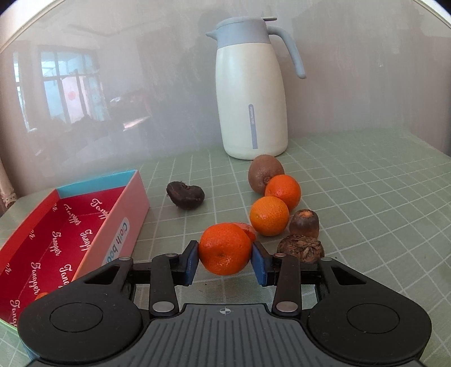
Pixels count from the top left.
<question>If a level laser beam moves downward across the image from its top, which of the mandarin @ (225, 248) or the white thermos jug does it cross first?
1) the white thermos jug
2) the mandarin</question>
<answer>1</answer>
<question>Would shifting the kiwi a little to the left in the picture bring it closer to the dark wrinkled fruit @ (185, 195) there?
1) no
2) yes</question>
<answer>2</answer>
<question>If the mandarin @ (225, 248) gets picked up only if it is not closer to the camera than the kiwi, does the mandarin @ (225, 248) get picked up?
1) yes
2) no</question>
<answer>2</answer>
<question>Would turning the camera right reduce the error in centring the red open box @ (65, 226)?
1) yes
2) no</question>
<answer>2</answer>
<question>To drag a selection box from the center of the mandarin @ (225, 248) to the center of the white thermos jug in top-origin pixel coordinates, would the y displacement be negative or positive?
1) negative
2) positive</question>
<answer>1</answer>
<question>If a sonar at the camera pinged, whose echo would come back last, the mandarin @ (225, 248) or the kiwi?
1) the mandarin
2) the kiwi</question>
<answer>2</answer>
